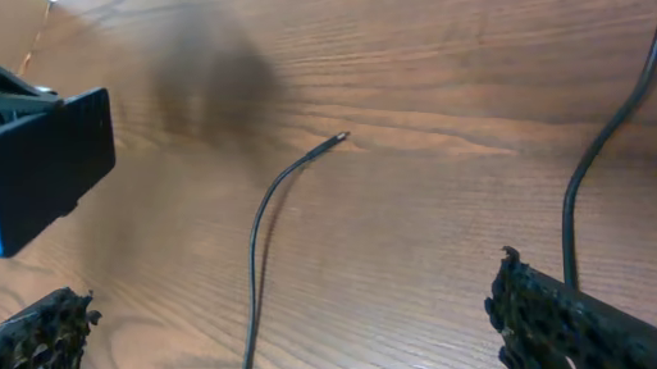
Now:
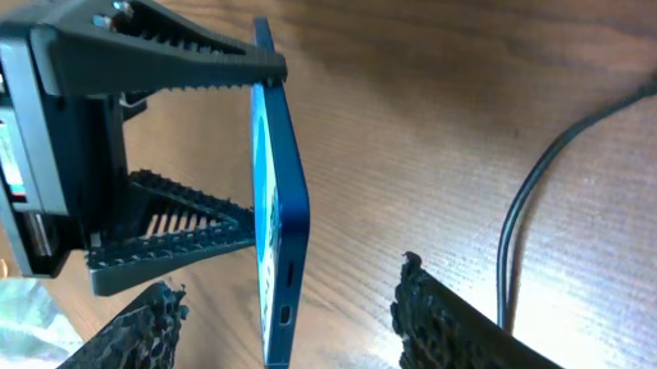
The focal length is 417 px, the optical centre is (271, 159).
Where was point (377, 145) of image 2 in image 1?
[203, 203]
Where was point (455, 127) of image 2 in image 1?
[242, 187]
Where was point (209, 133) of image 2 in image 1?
[104, 208]
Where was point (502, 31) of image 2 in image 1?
[265, 132]
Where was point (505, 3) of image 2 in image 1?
[267, 118]
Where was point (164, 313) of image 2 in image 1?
on the gripper
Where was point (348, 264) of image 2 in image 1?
[180, 287]
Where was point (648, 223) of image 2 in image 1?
[317, 227]
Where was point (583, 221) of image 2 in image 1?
[294, 231]
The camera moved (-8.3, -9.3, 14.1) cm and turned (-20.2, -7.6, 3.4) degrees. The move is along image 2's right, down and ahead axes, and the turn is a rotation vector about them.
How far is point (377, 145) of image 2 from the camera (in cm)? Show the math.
Same point in image 1: (203, 203)
Lens distortion: small
Without the rotation = (203, 203) rotated by (20.2, 7.6, -3.4) degrees = (257, 56)
Disparity in x = 257 - 377 = -120 px
Pixels from centre = 257 - 271 = -14 px
Depth = (focal length * move right - pixels from centre * move ahead) / disparity = (417 * (-8.3) - (-14) * 14.1) / (-120) = (-3461.1 - (-197.4)) / (-120) = -3263.7 / (-120) = 27.2 cm
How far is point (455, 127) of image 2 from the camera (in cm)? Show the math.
Same point in image 1: (242, 187)
Lens distortion: small
Without the rotation = (242, 187) rotated by (20.2, 7.6, -3.4) degrees = (295, 37)
Disparity in x = 295 - 455 = -160 px
Pixels from centre = 295 - 271 = 24 px
Depth = (focal length * move right - pixels from centre * move ahead) / disparity = (417 * (-8.3) - 24 * 14.1) / (-160) = (-3461.1 - 338.4) / (-160) = -3799.5 / (-160) = 23.7 cm
